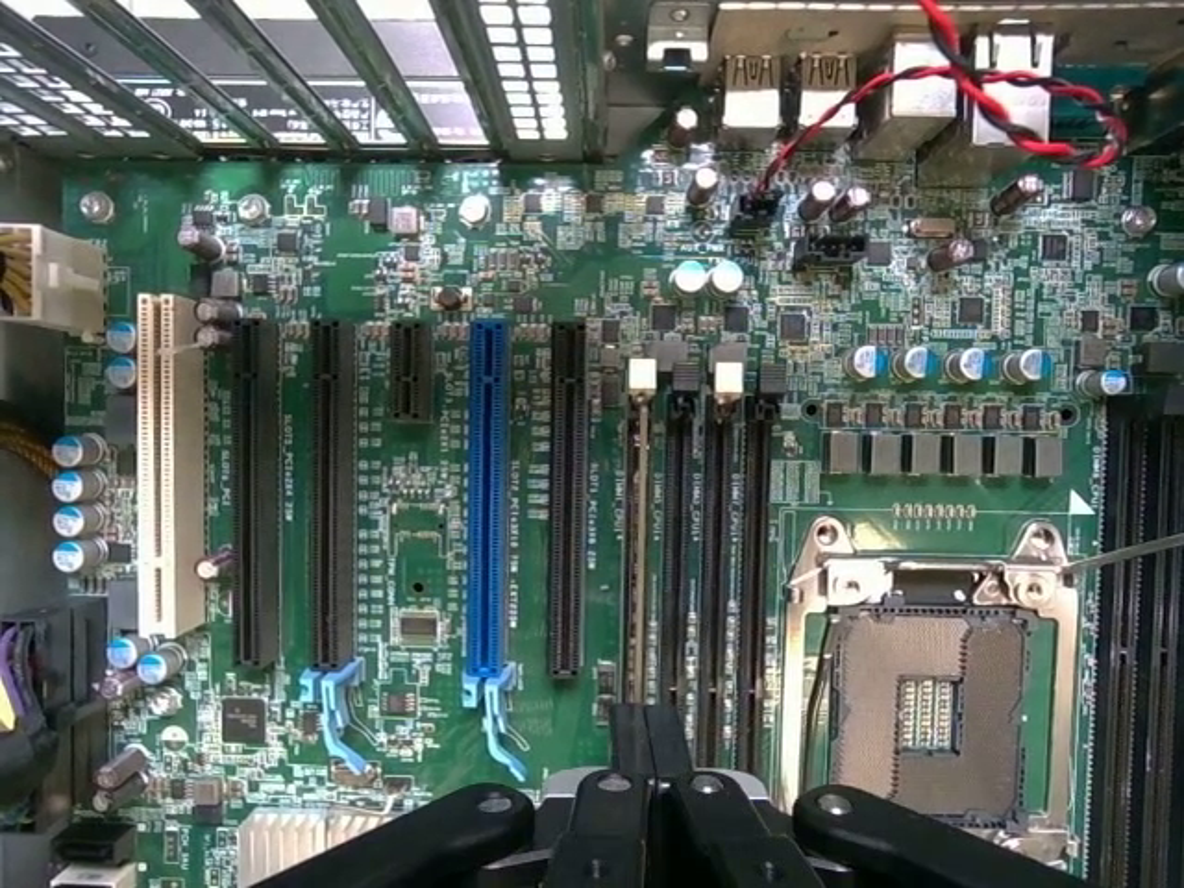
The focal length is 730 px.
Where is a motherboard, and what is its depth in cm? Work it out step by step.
Position in the image: (487, 454)
Edge pixels: (63, 522), (1102, 503)
Apparent size = √((1102 − 63)² + (522 − 503)²) = 1039 px
True size ≈ 27.2 cm
Depth = focal length × true size / apparent size = 730 × 27.2 / 1039 = 19.1 cm
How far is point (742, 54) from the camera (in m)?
0.17
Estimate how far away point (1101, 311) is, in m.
0.19
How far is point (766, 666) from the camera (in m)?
0.19
